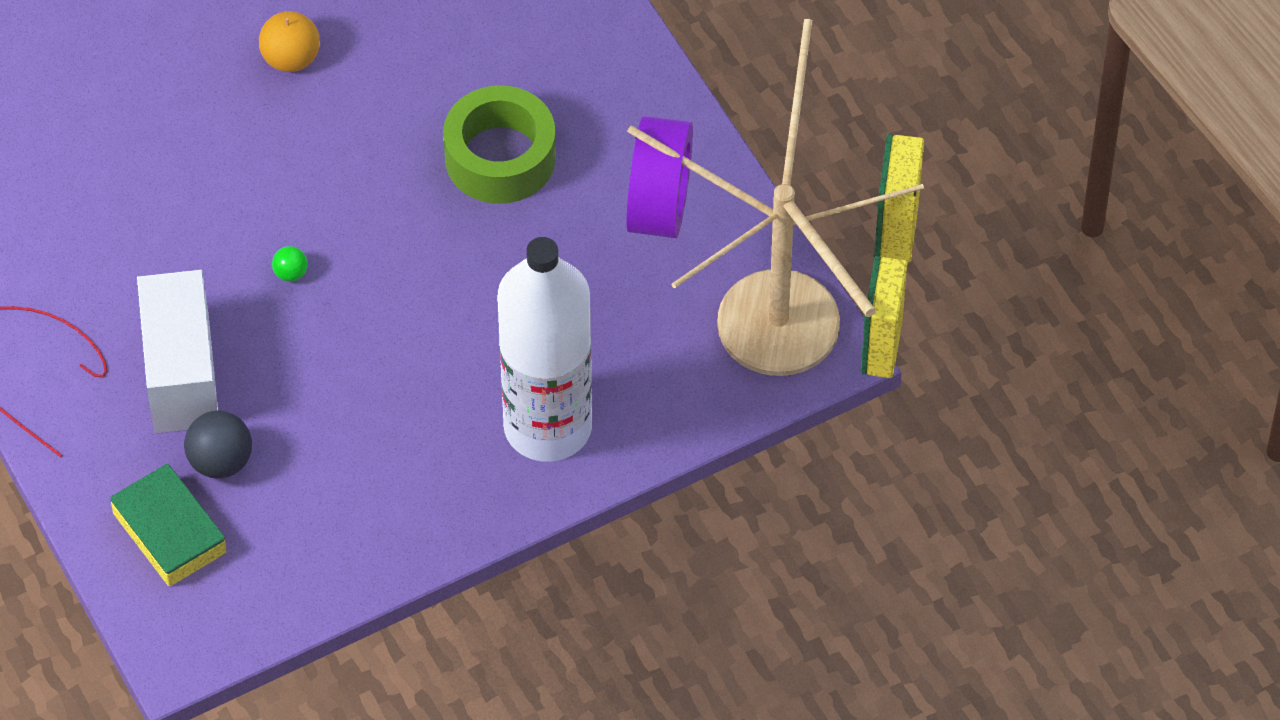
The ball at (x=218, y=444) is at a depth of 4.65 m.
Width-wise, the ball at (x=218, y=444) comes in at 0.07 m.
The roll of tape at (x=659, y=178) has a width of 0.06 m.
